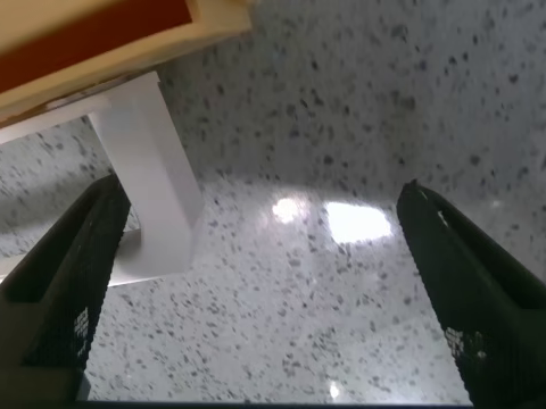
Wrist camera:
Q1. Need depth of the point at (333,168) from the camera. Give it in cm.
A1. roughly 13.3 cm

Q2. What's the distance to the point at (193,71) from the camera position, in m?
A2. roughly 0.122 m

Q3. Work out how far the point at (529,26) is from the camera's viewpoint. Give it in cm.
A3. roughly 11.1 cm

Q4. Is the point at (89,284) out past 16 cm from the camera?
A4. no

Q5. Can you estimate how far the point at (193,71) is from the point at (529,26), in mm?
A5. roughly 99 mm

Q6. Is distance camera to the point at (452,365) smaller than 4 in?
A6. no

